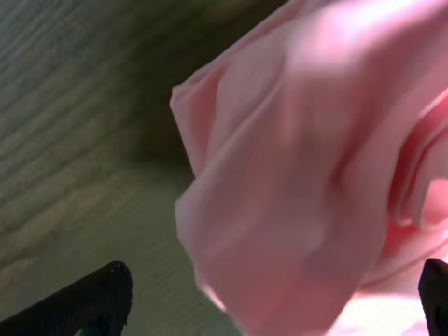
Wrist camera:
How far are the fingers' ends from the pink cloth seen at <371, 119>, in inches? Approximately 2.4 inches.
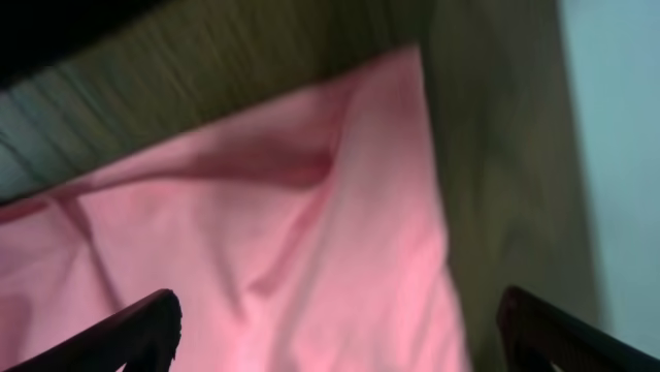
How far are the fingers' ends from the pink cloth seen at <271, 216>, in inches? Approximately 3.3 inches.
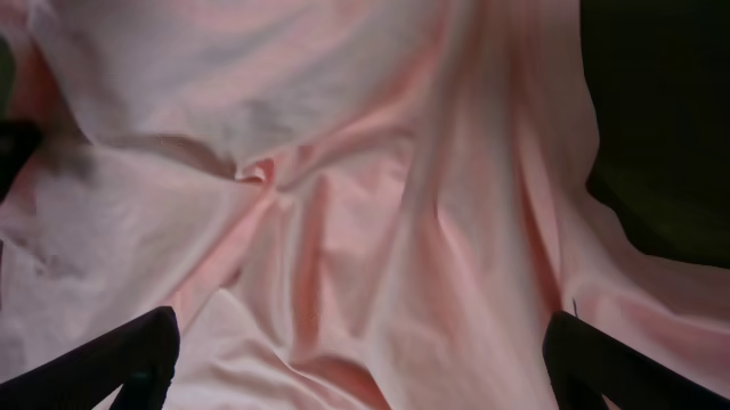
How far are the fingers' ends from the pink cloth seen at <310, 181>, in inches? Approximately 4.6 inches.
